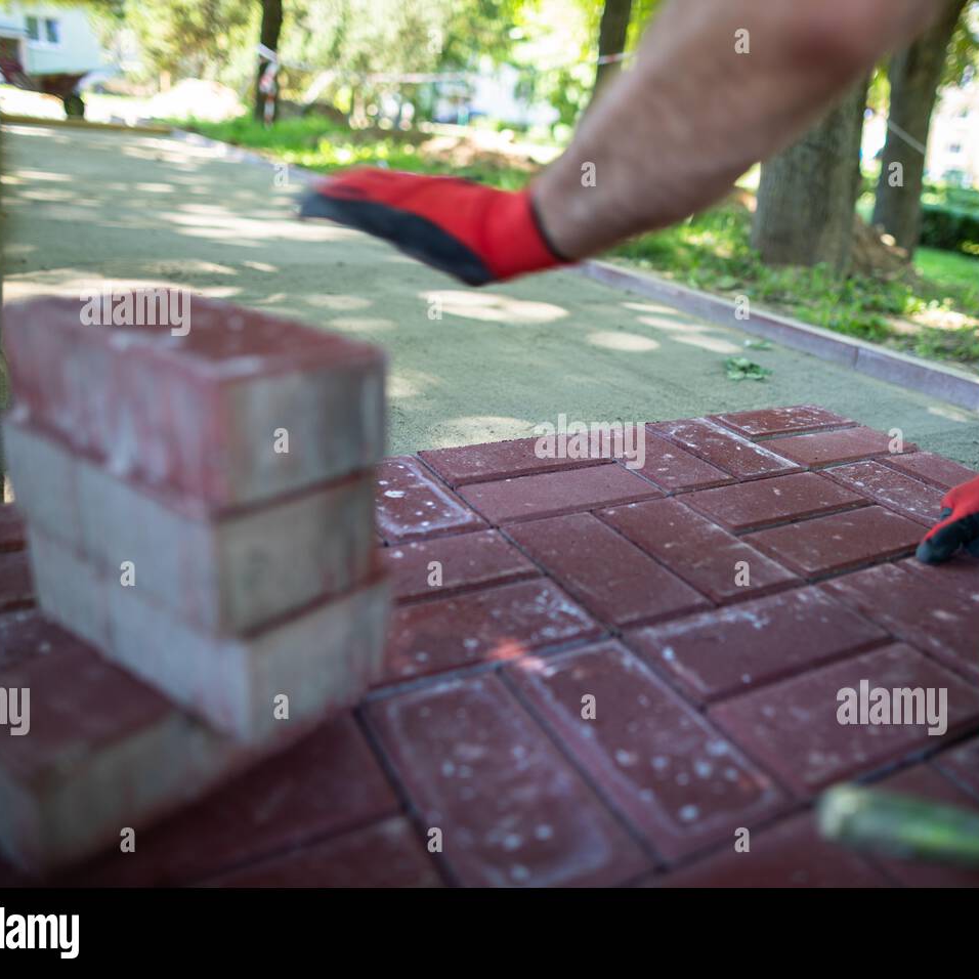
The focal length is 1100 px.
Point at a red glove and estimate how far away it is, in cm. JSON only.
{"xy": [441, 220], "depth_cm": 80.4}
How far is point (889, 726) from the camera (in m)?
0.852
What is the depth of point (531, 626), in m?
0.919
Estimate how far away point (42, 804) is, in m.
0.673
